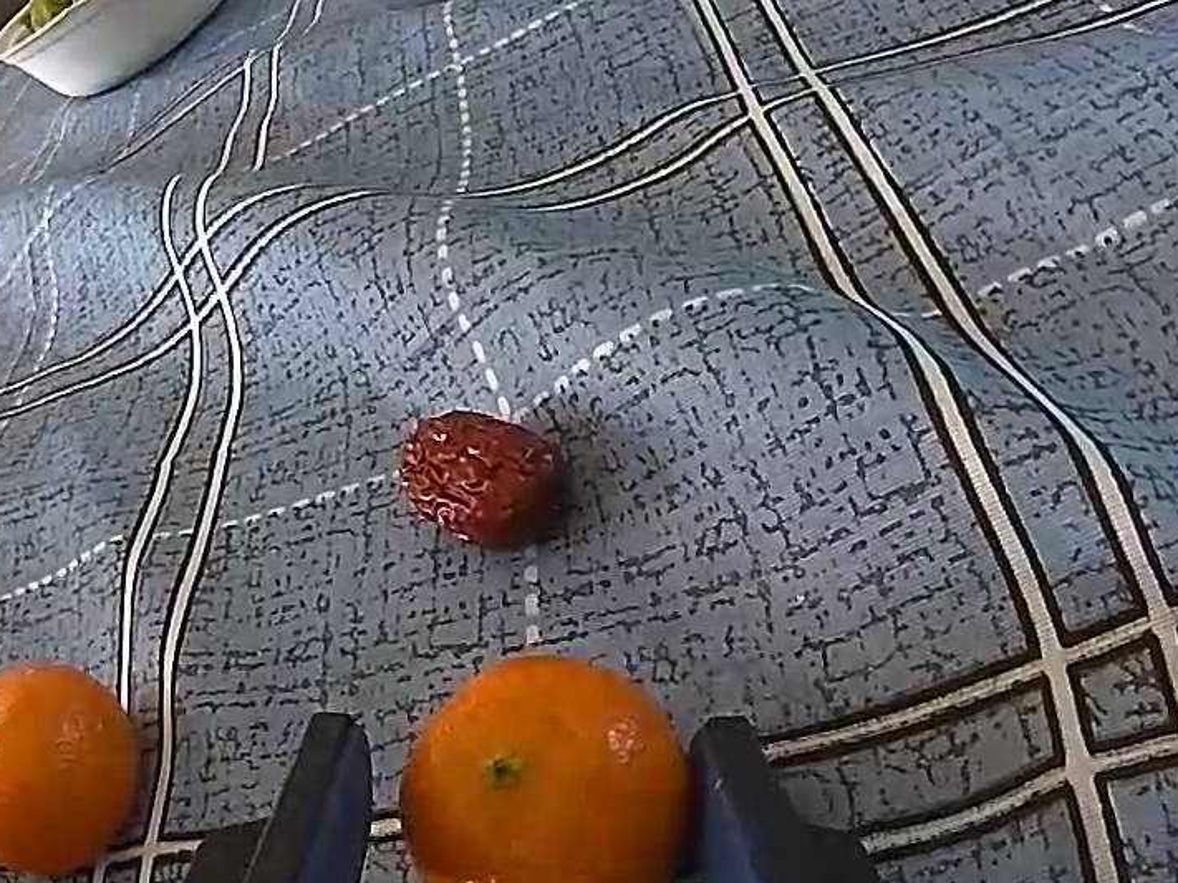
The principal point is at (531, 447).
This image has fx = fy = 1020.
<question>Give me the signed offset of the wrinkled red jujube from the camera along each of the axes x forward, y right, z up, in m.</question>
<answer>(0.158, -0.006, 0.001)</answer>
